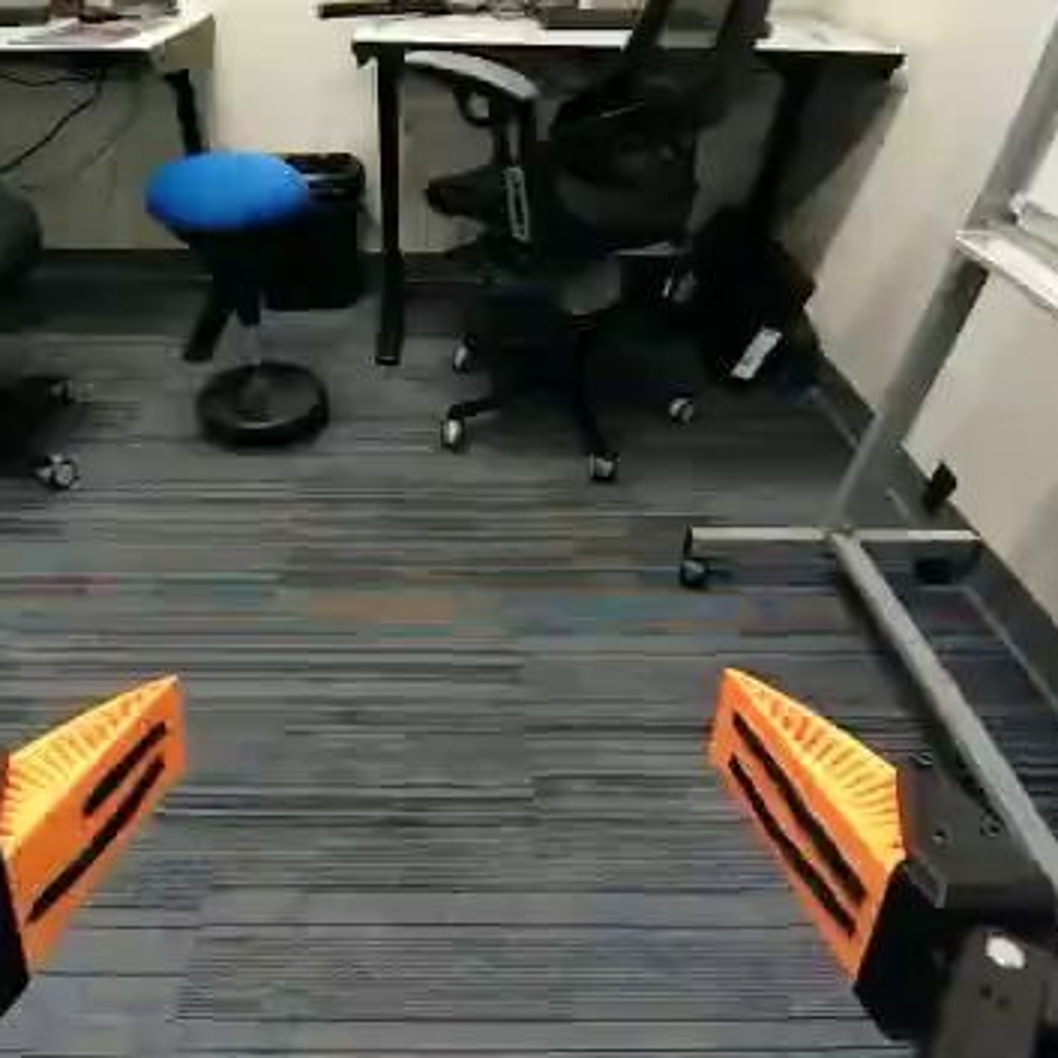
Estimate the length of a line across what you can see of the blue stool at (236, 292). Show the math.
True size ≈ 59.8 cm
Opposite edges: (225, 155), (250, 444)
Size in the image = √((250 − 225)² + (444 − 155)²) = 290 px
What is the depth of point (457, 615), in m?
1.304
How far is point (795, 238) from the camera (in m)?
2.016
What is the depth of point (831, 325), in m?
1.845
